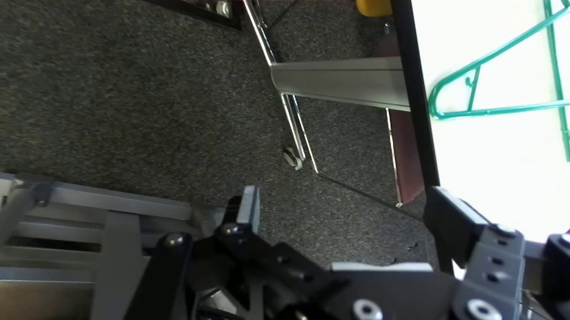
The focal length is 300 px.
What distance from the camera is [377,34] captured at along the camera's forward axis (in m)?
1.145

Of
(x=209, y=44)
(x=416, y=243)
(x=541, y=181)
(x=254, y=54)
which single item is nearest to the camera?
(x=541, y=181)

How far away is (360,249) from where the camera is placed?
1421 millimetres

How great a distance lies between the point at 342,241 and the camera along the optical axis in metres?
1.354

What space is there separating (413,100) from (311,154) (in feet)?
2.720

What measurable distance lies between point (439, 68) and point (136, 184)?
0.867 meters

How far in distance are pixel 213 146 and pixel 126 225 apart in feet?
1.131

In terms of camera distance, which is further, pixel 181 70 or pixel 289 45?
pixel 289 45

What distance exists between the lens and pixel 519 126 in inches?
16.47

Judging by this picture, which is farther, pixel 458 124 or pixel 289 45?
pixel 289 45

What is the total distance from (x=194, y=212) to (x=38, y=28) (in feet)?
1.991

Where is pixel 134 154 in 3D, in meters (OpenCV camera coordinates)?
(-0.429, -0.014, 0.898)

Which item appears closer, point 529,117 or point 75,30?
point 529,117

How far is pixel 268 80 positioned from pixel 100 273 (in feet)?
2.355

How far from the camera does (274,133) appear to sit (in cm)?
107.7

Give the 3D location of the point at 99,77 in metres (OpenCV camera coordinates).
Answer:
(-0.483, -0.219, 0.813)

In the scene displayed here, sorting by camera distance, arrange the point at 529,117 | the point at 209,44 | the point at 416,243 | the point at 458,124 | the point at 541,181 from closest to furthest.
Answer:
the point at 458,124
the point at 529,117
the point at 541,181
the point at 209,44
the point at 416,243

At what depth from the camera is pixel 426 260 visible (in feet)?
5.470

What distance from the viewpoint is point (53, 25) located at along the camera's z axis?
0.745 m

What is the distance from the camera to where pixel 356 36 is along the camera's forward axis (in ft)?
3.640

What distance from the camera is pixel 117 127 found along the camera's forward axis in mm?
861

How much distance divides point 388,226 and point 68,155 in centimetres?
130.9

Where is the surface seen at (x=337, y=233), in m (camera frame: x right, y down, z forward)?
(0.248, 0.322, 1.331)
